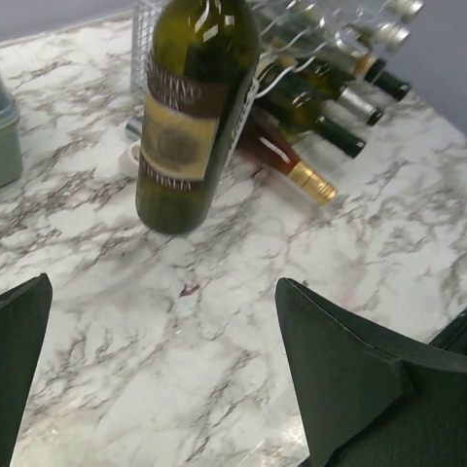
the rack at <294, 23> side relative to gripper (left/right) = Right
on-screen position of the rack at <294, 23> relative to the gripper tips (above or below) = Above
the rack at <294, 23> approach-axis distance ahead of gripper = 414 mm
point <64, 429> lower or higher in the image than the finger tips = Lower
